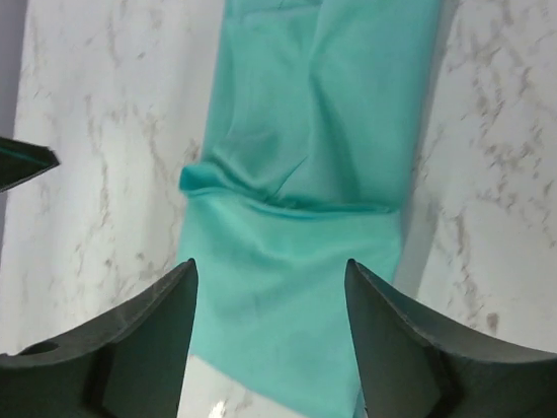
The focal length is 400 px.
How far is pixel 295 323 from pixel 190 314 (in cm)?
19.2

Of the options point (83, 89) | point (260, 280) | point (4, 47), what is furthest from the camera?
point (4, 47)

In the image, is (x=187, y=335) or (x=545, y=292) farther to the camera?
(x=545, y=292)

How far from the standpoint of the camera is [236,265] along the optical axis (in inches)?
13.56

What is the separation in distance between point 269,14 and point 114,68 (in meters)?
0.230

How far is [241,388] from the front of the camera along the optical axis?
372 mm

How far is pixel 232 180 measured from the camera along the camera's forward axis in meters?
0.341

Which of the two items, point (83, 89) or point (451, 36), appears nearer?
point (451, 36)

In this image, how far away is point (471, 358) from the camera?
0.199 feet

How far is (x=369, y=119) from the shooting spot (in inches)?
11.58

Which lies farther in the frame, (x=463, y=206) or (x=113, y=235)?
(x=113, y=235)

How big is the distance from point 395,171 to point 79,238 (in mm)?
425

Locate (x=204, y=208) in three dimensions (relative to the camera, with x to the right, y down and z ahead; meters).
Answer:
(-0.068, 0.000, 0.362)

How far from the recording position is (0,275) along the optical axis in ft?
2.145

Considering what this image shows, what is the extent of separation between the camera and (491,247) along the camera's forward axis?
0.258 metres

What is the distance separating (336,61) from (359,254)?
15.0 cm

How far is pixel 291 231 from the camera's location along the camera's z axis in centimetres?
31.2

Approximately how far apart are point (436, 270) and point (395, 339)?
20.8cm

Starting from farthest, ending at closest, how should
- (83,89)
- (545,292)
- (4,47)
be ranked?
1. (4,47)
2. (83,89)
3. (545,292)

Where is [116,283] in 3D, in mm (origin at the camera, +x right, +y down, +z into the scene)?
(-196, 91, 477)

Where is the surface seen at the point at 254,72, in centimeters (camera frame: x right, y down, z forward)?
(-2.1, -12.0, 35.1)

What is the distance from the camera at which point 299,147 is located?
32.5cm

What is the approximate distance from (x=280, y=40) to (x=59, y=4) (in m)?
0.391
